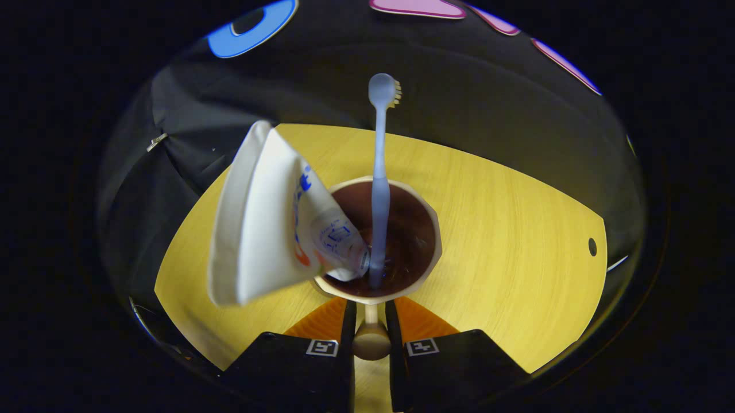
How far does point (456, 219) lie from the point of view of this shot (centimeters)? Approx. 26.4 centimeters.
